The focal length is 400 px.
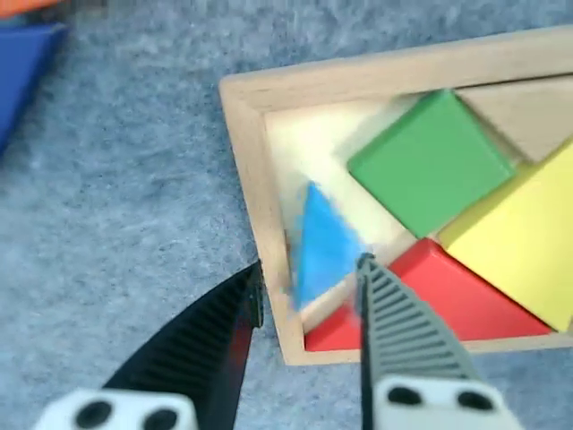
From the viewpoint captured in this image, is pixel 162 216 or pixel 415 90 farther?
pixel 162 216

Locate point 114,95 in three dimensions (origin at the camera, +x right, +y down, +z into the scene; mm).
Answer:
(-51, -36, 120)

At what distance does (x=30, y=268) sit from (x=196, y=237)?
0.226ft

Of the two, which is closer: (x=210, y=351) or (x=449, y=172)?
(x=210, y=351)

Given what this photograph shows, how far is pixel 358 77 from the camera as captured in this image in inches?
4.21

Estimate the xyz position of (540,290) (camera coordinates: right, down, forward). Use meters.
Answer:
(0.088, 0.026, 0.141)

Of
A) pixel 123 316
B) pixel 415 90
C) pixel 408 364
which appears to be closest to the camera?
pixel 408 364

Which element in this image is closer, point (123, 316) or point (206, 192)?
point (206, 192)

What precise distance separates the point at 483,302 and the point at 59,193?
15.3 cm

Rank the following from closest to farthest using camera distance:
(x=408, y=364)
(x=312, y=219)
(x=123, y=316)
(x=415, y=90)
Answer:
(x=408, y=364) < (x=415, y=90) < (x=312, y=219) < (x=123, y=316)

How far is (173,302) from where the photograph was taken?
0.539 feet

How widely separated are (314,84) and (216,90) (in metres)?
0.030

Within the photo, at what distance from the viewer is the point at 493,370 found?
178mm

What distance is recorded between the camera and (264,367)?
183mm

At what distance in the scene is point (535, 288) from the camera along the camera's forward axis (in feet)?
0.461

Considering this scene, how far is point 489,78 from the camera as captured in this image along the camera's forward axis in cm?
10.5

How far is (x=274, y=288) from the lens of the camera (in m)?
0.148

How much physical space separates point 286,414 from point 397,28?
0.583 ft

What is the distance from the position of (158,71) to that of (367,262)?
83mm

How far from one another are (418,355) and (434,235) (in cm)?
5.9

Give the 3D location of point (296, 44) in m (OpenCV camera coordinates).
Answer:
(0.003, -0.047, 0.110)

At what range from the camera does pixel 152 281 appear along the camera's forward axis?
15.9 centimetres

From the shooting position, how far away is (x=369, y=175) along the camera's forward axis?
119 mm
